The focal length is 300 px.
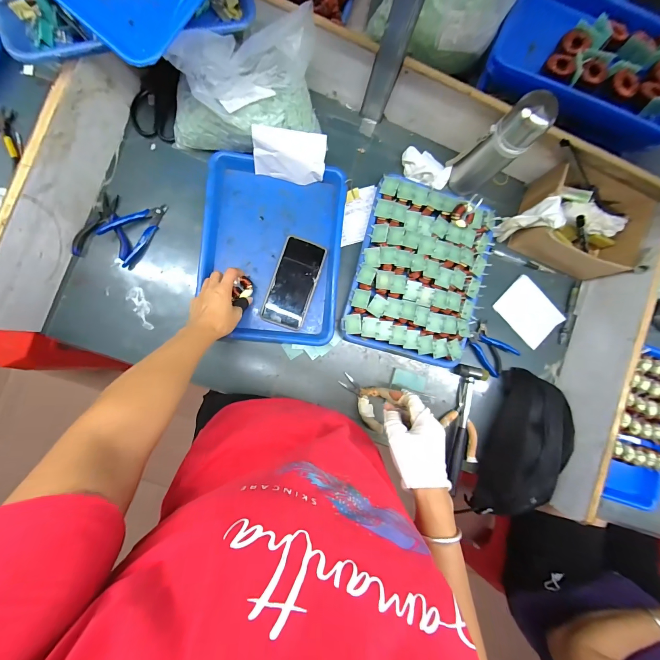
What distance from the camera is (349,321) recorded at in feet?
1.773

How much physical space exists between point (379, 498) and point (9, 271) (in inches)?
23.00

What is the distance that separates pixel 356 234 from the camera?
59.5cm

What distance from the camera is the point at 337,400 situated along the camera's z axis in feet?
1.875

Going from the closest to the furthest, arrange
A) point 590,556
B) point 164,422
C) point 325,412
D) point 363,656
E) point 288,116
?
point 363,656
point 164,422
point 325,412
point 288,116
point 590,556

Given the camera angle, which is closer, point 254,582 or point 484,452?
point 254,582

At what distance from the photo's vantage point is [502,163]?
0.535 metres

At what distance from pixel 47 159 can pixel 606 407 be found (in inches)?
38.77

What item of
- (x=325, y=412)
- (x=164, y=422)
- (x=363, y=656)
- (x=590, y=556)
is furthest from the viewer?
(x=590, y=556)

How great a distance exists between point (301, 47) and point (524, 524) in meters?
1.194

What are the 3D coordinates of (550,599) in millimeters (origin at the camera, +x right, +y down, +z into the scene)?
(564, 691, 771)

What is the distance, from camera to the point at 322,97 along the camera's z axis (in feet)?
1.969

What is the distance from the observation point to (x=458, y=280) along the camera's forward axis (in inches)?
22.47

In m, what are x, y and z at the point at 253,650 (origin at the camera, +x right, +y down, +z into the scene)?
(-0.036, 0.149, 0.140)

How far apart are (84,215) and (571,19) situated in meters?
0.933

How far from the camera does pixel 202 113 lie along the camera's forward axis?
0.489 meters

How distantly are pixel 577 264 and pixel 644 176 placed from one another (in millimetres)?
174

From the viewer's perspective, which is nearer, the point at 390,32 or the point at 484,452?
the point at 390,32

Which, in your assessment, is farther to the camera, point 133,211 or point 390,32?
point 133,211

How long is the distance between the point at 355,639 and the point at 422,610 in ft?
0.196

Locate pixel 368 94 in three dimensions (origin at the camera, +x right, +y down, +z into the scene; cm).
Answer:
(7.1, -43.2, 55.1)

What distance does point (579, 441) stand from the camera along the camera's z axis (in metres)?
0.562

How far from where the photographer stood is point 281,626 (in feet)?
0.502
